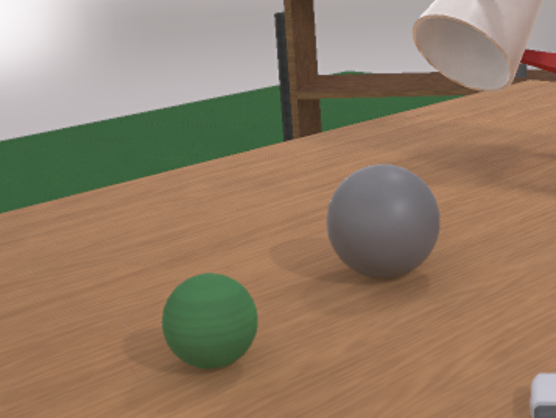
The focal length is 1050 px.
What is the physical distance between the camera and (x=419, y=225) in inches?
19.48

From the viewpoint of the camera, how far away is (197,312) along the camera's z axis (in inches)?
16.31

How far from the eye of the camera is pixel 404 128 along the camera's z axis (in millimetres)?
872

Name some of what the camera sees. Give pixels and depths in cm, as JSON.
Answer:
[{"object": "plug", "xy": [555, 404], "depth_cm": 36.1}, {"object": "cup", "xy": [486, 14], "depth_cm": 68.3}, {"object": "ball", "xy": [209, 320], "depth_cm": 41.3}]

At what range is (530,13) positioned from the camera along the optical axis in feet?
2.313

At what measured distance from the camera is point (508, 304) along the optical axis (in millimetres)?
475

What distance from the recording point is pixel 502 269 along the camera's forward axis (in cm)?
52.2

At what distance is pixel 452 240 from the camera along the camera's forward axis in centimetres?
57.2

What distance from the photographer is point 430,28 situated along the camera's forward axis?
739mm
